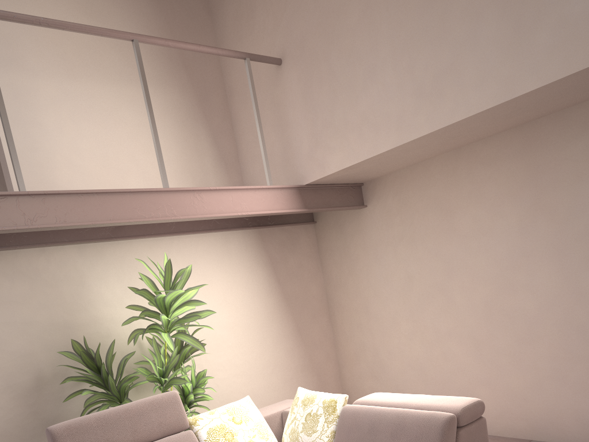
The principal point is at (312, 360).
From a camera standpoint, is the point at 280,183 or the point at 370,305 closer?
the point at 280,183

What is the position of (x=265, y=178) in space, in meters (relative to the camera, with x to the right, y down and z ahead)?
(-0.41, -1.58, 4.54)

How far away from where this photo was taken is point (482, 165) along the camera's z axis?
12.3 feet

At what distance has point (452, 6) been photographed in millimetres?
2959

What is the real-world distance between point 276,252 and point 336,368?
52.5 inches

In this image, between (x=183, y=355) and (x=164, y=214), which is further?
(x=183, y=355)

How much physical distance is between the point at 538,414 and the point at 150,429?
275cm

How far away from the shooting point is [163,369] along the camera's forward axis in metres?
3.36

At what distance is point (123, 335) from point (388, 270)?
2.30 m

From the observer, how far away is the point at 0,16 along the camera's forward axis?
2.84 meters

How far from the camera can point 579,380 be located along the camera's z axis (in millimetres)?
3588

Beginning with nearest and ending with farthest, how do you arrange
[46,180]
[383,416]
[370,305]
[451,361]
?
[383,416]
[46,180]
[451,361]
[370,305]

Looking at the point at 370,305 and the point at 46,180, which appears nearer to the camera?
the point at 46,180

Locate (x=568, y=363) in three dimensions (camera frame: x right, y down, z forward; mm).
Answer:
(1776, 21, 3619)

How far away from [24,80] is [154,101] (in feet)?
3.14

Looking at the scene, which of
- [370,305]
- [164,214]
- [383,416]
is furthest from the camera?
[370,305]

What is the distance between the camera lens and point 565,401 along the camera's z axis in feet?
12.1

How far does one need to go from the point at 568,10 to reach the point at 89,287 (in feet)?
11.0

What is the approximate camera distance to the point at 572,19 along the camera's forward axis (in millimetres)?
2532

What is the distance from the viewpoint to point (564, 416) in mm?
3727

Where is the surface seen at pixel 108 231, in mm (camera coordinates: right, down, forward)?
(-1521, -961, 3893)

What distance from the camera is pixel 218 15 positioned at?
14.8 ft

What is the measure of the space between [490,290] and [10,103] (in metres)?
3.65
